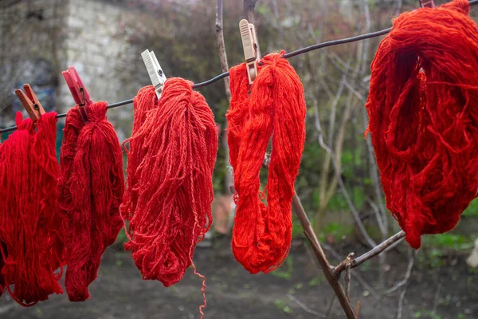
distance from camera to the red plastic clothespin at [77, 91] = 93.3 cm
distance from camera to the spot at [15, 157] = 95.4 cm
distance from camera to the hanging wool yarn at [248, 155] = 80.2 cm
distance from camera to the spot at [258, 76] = 81.2 cm
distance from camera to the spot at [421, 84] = 75.8 cm
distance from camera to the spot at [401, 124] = 74.8 cm
